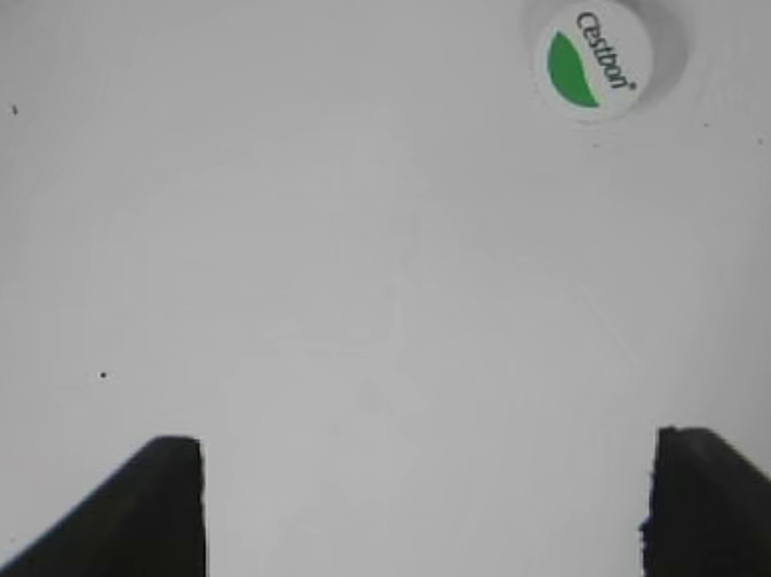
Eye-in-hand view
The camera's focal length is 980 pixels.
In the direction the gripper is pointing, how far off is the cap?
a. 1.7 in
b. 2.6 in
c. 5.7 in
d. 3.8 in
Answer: c. 5.7 in
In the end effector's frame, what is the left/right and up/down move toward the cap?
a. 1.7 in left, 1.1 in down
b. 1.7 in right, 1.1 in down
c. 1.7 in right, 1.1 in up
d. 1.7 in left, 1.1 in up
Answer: c. 1.7 in right, 1.1 in up
